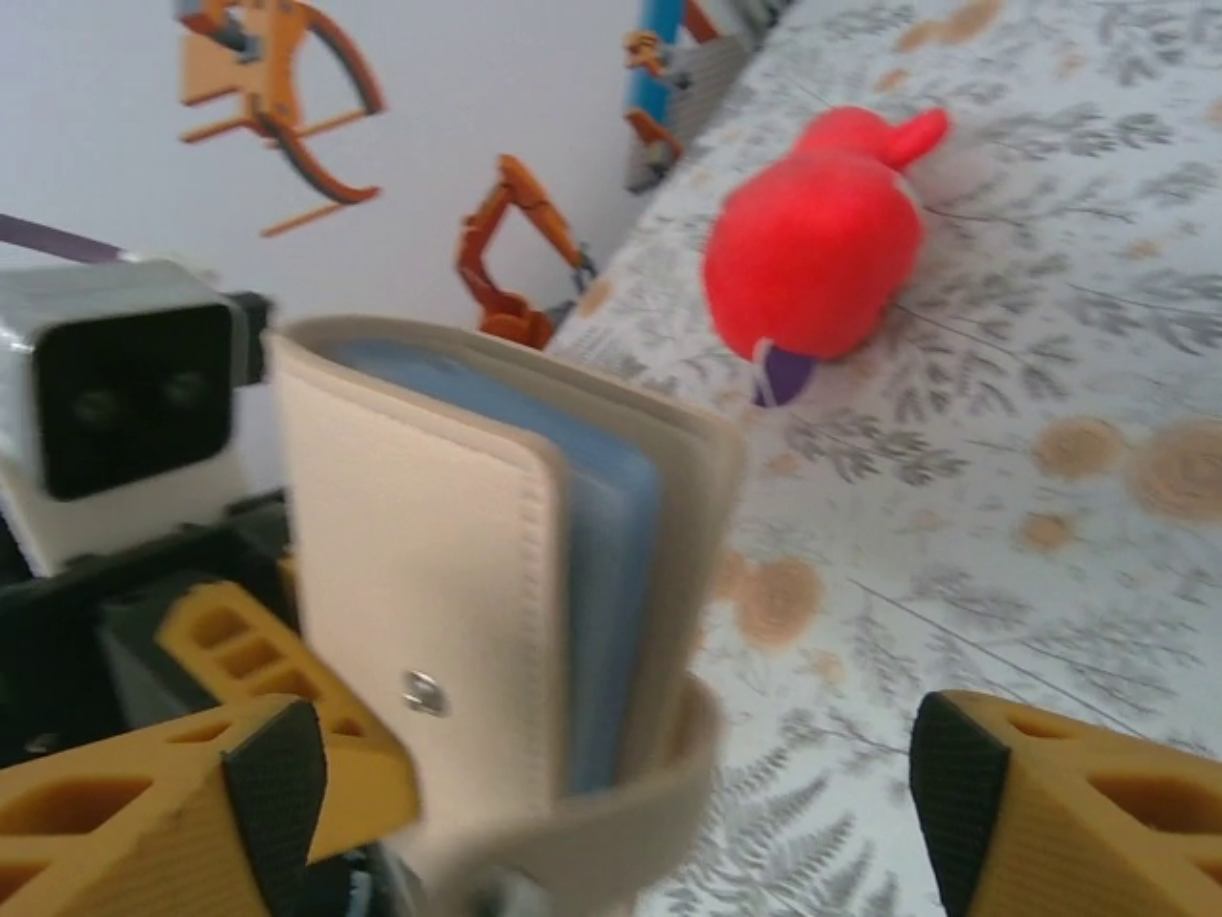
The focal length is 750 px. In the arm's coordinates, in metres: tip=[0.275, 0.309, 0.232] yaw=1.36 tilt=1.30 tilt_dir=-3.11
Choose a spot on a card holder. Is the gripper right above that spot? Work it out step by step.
Card holder: pixel (421, 574)
Where the gripper would land: below the picture
Offset right in the picture ≈ -0.022 m
Offset up in the picture ≈ 0.024 m
Picture right, in the arm's axes = (cos(yaw), sin(yaw)) = (cos(1.36), sin(1.36)) = (0.209, 0.978)
Picture up, in the arm's axes = (-sin(yaw), cos(yaw)) = (-0.978, 0.209)
Move = offset right * picture right + offset up * picture up = -0.022 * (0.209, 0.978) + 0.024 * (-0.978, 0.209) = (-0.028, -0.016) m
Target = tip + move = (0.275, 0.309) + (-0.028, -0.016) = (0.247, 0.293) m
Length of the move = sqrt((-0.028)^2 + (-0.016)^2) = 0.032 m
Lined up (within 0.02 m)? 0.032 >= 0.02, so no
